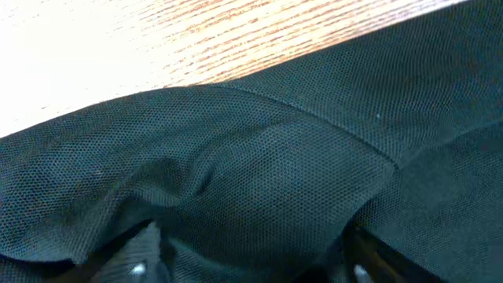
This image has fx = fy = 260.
Question: Tell me how the hand must move, in its own frame, to be at the dark garment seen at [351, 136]. Report lengths in mm.
Answer: 33 mm right / 38 mm up / 4 mm forward

